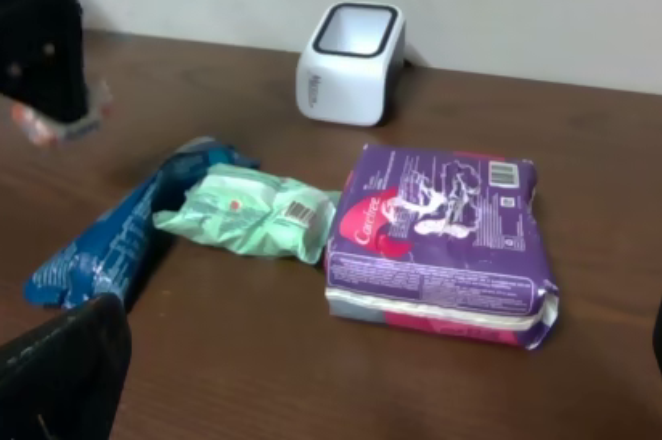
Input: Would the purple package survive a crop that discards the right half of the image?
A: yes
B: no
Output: B
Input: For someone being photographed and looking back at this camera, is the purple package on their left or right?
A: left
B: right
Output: A
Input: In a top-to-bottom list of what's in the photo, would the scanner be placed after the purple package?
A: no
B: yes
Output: A
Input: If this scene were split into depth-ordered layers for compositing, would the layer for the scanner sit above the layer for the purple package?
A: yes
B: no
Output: B
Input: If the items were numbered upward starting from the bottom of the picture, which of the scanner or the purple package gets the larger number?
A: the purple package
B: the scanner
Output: B
